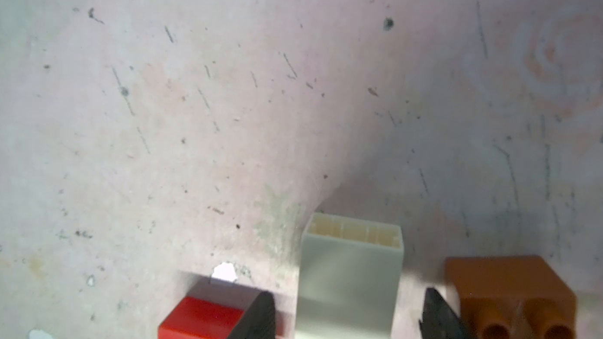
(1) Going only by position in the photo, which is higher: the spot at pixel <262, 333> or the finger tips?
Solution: the finger tips
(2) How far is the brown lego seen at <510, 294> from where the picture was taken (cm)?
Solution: 8.5 cm
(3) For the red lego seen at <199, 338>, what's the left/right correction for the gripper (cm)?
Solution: 5.0 cm left
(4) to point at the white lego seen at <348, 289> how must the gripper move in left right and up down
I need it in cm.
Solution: 0.3 cm right and 0.5 cm up
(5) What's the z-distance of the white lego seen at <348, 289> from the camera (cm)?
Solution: 9.3 cm
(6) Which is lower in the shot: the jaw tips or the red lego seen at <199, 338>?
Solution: the red lego seen at <199, 338>
